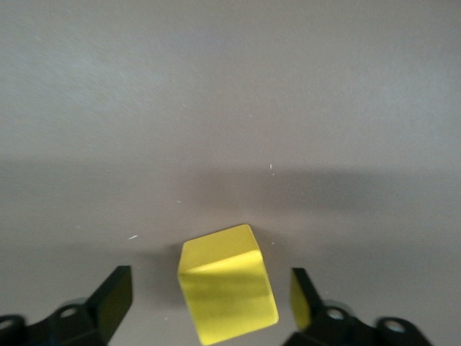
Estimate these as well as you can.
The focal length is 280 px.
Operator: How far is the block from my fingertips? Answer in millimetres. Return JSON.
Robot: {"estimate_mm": 9}
